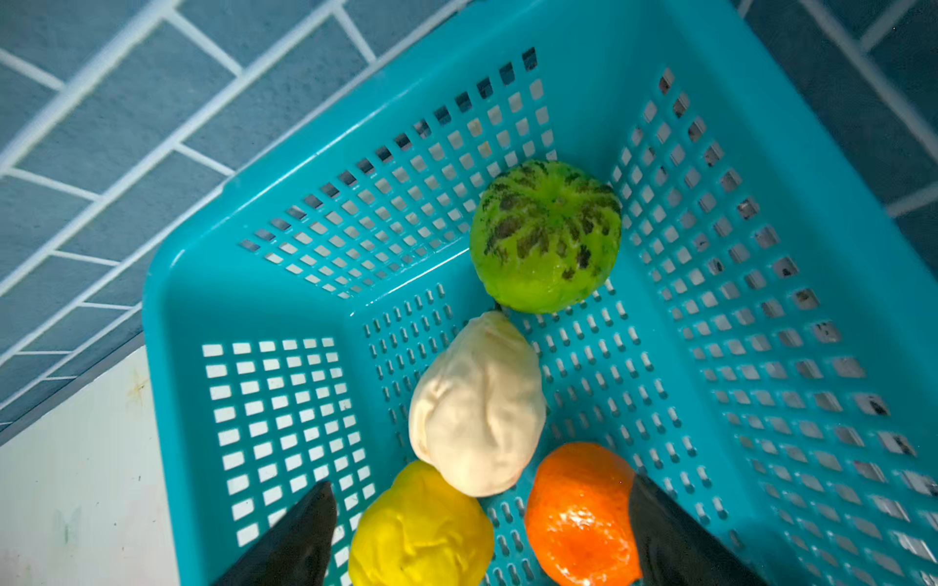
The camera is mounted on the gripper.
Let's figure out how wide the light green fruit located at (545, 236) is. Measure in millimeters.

Around 68mm

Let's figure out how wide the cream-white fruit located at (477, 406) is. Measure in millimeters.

Around 62mm

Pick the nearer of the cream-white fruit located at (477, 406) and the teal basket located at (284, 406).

The cream-white fruit

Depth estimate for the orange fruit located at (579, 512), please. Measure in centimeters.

Around 14.6cm

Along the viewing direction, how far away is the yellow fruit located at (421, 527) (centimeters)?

Around 15.2cm

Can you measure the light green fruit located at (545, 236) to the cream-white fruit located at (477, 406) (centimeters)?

Around 7.7cm

